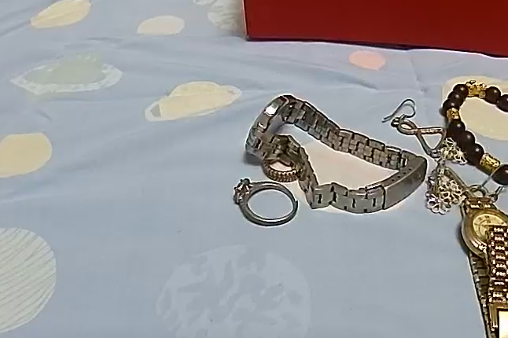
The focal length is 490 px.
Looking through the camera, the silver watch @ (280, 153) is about 20 centimeters away.
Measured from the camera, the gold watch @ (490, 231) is 16 centimeters away.
